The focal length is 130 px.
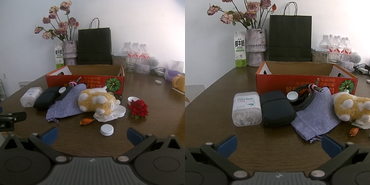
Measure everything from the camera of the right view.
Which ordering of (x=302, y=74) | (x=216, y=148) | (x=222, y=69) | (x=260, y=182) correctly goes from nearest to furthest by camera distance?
(x=260, y=182), (x=216, y=148), (x=302, y=74), (x=222, y=69)

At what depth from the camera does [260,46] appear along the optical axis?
2.517 ft

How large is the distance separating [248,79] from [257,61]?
266mm

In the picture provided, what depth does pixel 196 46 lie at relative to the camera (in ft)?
2.88

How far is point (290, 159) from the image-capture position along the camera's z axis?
199 millimetres

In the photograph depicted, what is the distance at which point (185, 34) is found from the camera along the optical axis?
83.3 centimetres

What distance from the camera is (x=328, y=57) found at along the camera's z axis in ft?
2.54

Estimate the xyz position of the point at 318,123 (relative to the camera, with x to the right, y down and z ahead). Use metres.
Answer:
(0.086, 0.063, 0.262)

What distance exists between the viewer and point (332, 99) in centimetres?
31.7

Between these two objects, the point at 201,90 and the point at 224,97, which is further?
the point at 201,90

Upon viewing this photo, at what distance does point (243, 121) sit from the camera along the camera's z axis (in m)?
0.27

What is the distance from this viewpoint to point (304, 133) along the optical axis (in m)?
0.24

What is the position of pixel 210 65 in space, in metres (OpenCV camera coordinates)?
(-0.525, -0.222, 0.941)

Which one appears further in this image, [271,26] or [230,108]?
[271,26]

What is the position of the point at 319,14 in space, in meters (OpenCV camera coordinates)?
(0.283, -0.540, 0.756)

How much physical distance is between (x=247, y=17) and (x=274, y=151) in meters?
0.77

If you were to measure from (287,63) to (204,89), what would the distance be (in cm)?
80.4

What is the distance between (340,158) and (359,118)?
239 mm

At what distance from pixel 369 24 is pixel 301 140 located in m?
1.03

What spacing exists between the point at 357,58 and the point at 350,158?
93.7 cm

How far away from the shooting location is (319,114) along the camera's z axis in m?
0.27

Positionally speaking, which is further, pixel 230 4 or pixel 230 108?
pixel 230 4

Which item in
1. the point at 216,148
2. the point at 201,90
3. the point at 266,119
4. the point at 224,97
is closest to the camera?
the point at 216,148
